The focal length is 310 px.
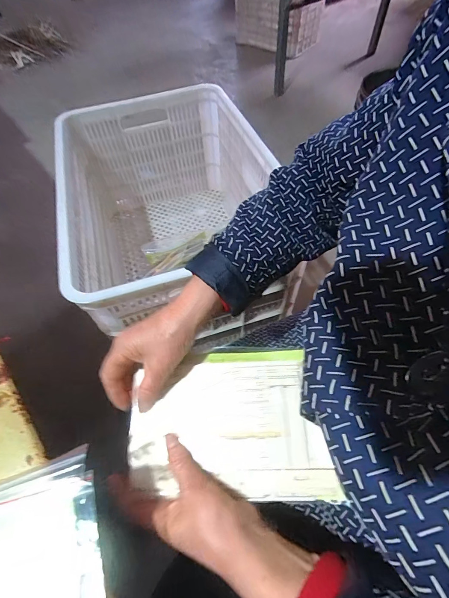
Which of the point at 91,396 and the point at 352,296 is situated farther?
the point at 91,396

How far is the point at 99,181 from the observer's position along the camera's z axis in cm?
87.4

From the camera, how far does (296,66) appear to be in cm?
209.2

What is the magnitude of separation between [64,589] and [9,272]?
1.53 metres

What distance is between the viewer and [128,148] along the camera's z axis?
0.83m

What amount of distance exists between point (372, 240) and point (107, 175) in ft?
2.83

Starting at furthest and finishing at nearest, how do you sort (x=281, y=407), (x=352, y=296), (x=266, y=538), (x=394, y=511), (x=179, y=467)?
1. (x=281, y=407)
2. (x=179, y=467)
3. (x=266, y=538)
4. (x=352, y=296)
5. (x=394, y=511)

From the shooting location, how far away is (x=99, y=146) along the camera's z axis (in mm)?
808

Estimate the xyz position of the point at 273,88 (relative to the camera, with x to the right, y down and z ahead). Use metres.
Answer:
(0.318, -1.356, 1.979)

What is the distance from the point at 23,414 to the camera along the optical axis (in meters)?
0.26

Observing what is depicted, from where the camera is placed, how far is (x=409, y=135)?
189 millimetres

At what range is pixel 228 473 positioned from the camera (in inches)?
11.65

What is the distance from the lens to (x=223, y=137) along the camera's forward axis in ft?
2.72

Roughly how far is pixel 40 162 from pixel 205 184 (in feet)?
3.36

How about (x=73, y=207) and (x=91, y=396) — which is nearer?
(x=73, y=207)

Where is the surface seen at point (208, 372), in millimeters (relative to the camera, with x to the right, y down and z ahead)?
(-18, 81, 337)

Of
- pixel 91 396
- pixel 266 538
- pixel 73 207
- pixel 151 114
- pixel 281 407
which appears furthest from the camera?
pixel 91 396

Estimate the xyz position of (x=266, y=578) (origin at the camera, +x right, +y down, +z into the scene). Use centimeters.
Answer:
(3.1, 20.6, 22.8)

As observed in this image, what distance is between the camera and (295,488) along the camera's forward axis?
11.34 inches

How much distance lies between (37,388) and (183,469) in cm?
87.8

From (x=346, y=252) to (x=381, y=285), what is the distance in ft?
0.10

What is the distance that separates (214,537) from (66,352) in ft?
3.18

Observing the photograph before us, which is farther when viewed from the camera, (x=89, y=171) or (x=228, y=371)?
(x=89, y=171)
